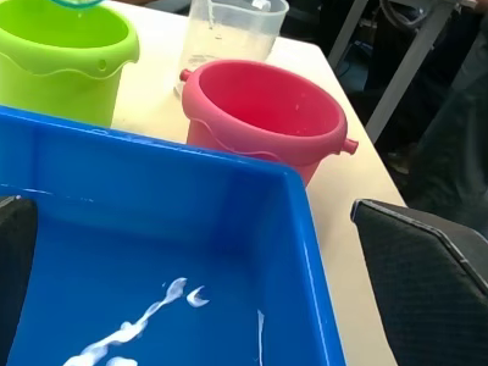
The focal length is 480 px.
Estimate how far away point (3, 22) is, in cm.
33.2
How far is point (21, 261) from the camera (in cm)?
9.0
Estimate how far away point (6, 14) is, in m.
0.334
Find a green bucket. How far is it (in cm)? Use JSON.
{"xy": [59, 57], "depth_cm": 29.8}
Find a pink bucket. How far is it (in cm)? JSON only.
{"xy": [249, 107], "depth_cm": 38.1}
